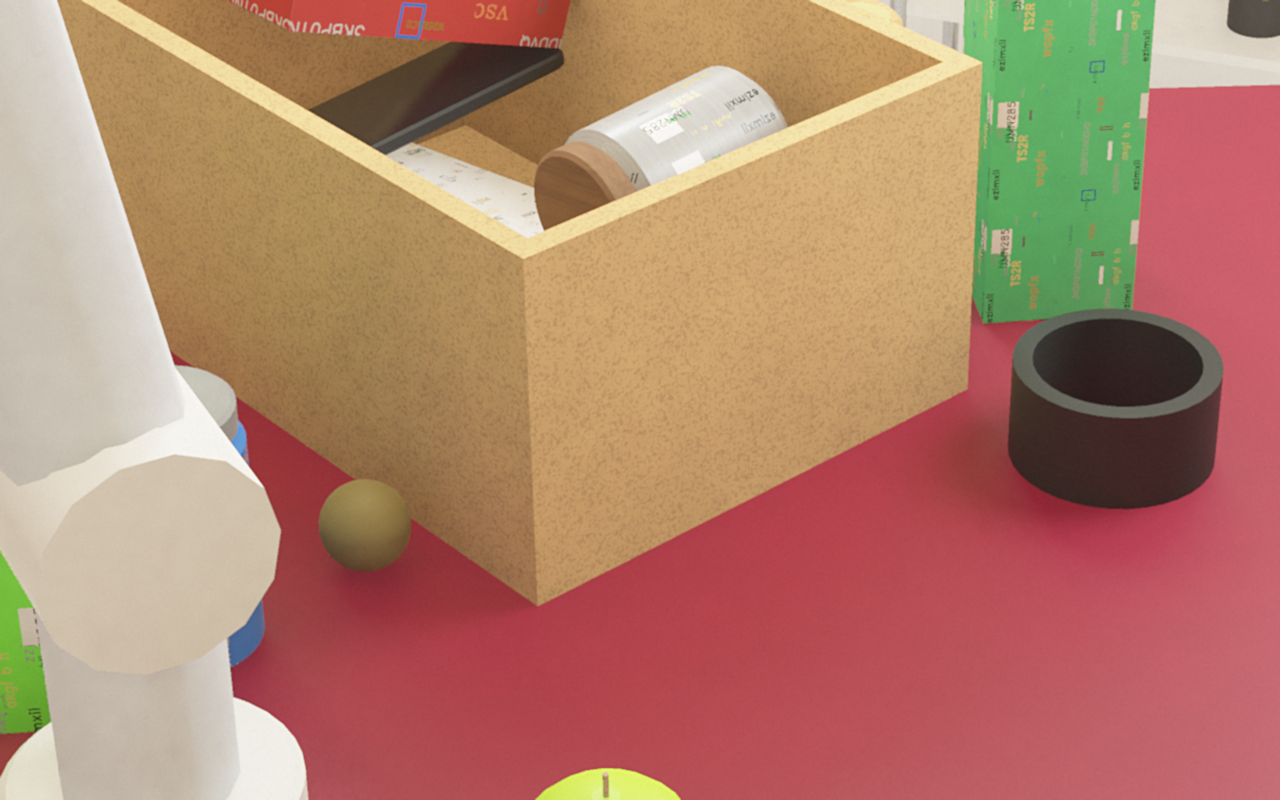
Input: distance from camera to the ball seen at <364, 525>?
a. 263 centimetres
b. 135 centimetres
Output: b
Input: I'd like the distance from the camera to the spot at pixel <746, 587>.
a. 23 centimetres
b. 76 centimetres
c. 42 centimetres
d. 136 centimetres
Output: d
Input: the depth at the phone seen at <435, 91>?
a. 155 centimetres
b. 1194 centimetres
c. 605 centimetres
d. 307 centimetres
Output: a
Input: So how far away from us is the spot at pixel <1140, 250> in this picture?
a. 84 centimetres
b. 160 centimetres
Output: b
